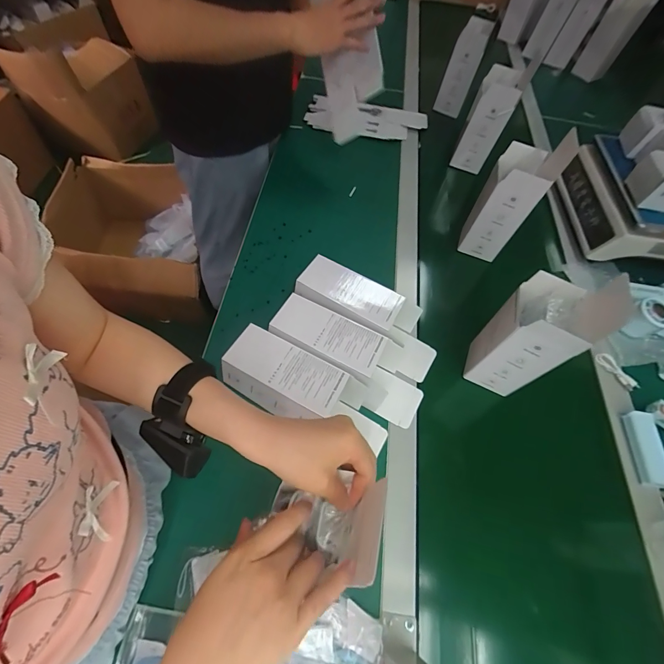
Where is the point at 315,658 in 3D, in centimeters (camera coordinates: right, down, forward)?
(-1.8, 34.1, 39.2)

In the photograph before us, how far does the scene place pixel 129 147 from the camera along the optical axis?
172.4 centimetres

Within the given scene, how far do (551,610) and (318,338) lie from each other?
738mm

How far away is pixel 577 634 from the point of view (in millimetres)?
689

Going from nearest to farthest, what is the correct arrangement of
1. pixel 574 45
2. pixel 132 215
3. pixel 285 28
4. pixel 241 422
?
pixel 241 422, pixel 285 28, pixel 574 45, pixel 132 215

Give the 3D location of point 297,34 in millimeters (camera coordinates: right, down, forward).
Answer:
(-62, -531, 620)

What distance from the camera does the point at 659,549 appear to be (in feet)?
1.65

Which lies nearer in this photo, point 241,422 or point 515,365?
point 241,422

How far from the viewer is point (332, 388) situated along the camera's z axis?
49.0 centimetres

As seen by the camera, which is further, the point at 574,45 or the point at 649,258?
the point at 574,45

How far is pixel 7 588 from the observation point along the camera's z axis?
174 millimetres

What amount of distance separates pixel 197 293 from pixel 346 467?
106.3 centimetres

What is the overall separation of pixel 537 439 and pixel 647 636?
16.71 inches

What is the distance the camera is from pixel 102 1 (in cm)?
164.3

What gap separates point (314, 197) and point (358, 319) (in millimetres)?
424

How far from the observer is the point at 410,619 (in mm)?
432

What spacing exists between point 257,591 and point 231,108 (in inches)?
30.17

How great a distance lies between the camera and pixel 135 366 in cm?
32.6

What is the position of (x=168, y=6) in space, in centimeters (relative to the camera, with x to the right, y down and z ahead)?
(-22.4, -44.5, 46.9)

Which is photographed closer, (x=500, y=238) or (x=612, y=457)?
(x=500, y=238)

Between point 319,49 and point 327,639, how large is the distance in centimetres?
88.5

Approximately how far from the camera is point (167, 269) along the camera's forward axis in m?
1.20

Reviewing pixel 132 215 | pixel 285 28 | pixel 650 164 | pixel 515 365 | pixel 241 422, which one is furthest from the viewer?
pixel 132 215
